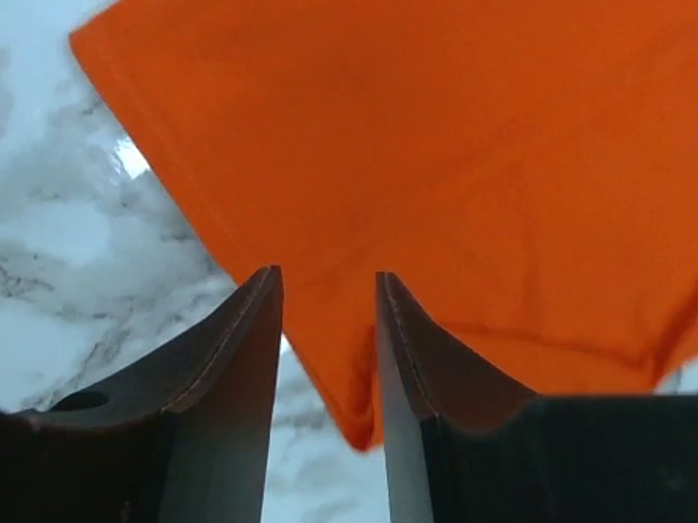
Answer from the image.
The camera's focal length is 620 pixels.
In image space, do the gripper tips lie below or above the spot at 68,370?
above
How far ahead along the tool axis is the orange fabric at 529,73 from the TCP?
~14.4 cm
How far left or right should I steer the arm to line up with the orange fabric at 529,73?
right by 8.8 cm
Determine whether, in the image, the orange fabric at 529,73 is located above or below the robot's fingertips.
above
